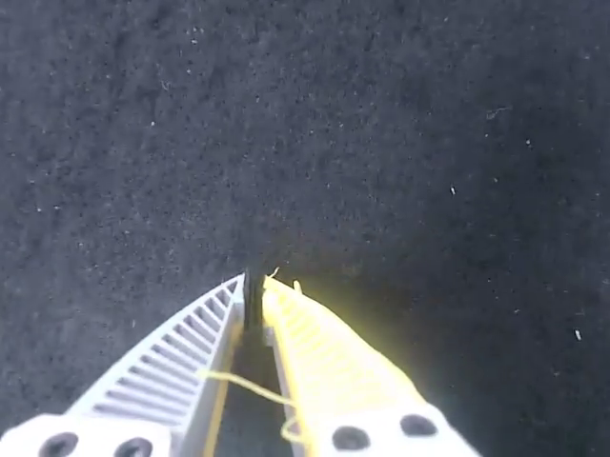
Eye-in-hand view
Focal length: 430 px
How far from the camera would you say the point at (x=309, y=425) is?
7.6 cm
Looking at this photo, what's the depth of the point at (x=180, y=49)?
14.3 cm
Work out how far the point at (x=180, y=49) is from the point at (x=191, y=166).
3.9 cm
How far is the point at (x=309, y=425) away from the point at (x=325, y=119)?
9.7 cm
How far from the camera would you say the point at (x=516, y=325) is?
14.0 cm
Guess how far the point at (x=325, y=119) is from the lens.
14.3 cm
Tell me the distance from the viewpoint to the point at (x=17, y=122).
14.1 cm
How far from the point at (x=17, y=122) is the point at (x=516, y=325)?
17.4 cm
